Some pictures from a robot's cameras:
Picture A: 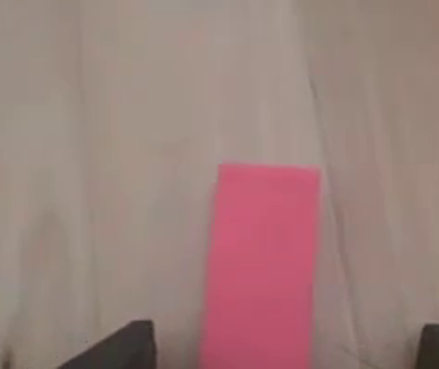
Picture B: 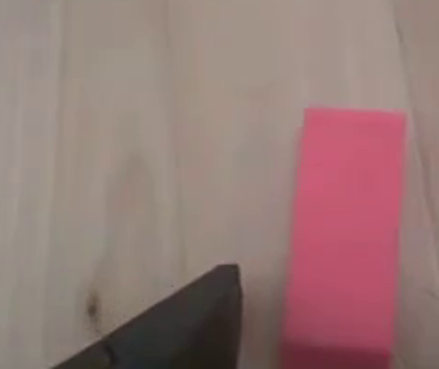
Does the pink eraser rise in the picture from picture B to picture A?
No
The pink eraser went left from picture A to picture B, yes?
No
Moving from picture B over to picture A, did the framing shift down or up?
Up
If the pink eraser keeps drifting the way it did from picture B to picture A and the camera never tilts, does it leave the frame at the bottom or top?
Bottom
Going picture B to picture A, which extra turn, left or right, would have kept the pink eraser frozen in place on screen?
Left
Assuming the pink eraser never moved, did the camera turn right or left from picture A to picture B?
Left
